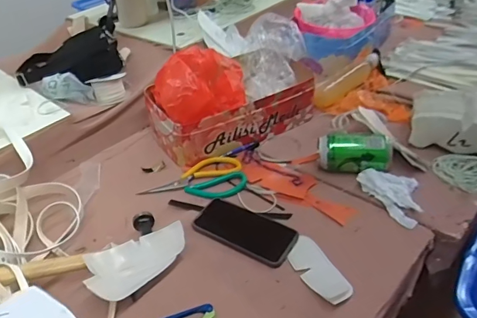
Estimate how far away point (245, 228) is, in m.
0.68
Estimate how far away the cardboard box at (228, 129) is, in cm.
89.8
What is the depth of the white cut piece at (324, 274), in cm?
60.9
